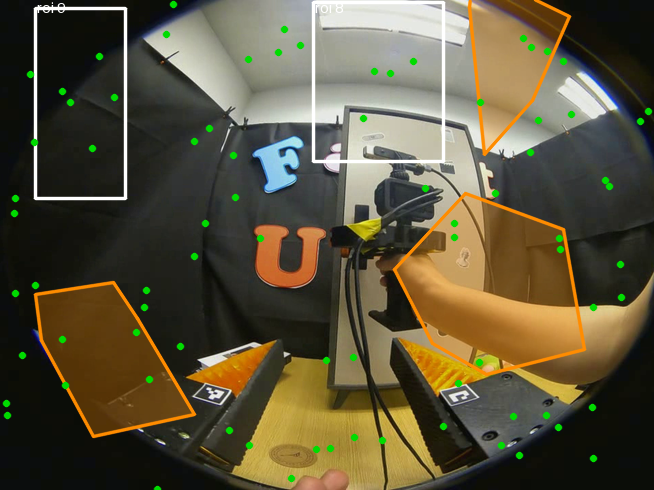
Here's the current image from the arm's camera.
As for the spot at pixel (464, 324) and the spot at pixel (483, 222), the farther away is the spot at pixel (483, 222).
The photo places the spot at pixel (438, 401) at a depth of 2.5 inches.
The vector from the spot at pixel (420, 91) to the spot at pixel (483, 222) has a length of 59.8 inches.
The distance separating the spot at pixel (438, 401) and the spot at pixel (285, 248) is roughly 34.1 inches.
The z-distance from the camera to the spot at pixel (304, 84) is 51.5 inches.
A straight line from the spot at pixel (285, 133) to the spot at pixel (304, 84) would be 31.9 inches long.
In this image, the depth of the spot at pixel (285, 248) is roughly 35.4 inches.
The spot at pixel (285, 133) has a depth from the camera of 41.6 inches.
